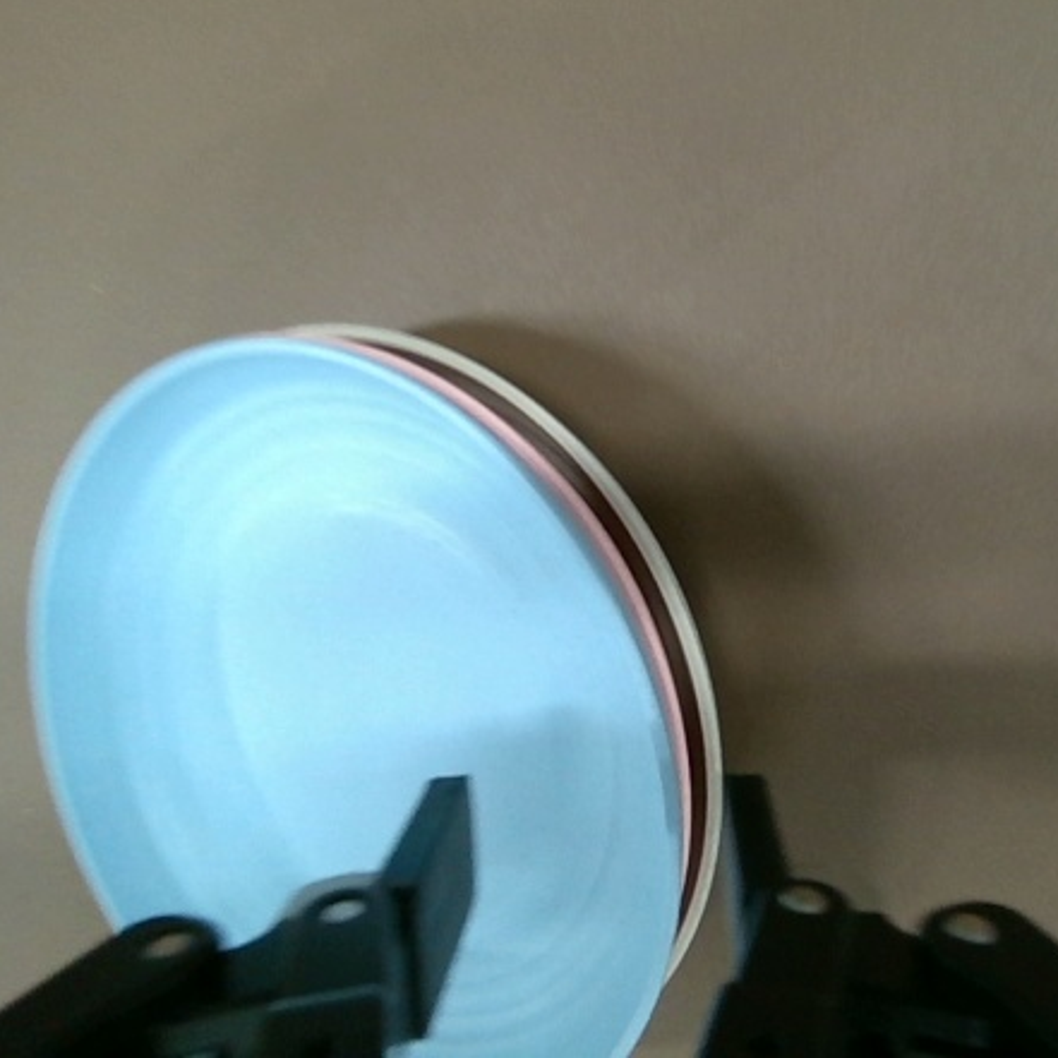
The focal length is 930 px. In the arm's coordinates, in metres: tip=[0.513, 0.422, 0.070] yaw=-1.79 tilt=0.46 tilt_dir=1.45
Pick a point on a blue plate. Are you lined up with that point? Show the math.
Blue plate: at (317, 600)
Where the gripper would land: (668, 755)
Gap right in the picture ≈ -0.094 m
Gap up in the picture ≈ 0.022 m
Picture right, in the arm's axes = (cos(yaw), sin(yaw)) = (cos(-1.79), sin(-1.79)) = (-0.217, -0.976)
Picture up, in the arm's axes = (-sin(yaw), cos(yaw)) = (0.976, -0.217)
Move = gap right × picture right + gap up × picture up = -0.094 × (-0.217, -0.976) + 0.022 × (0.976, -0.217) = (0.042, 0.087) m
Target = tip + move = (0.513, 0.422) + (0.042, 0.087) = (0.555, 0.509) m
Length of the move = √(0.042² + 0.087²) = 0.097 m
Lined up (within 0.02 m)? 0.097 ≥ 0.02, so no
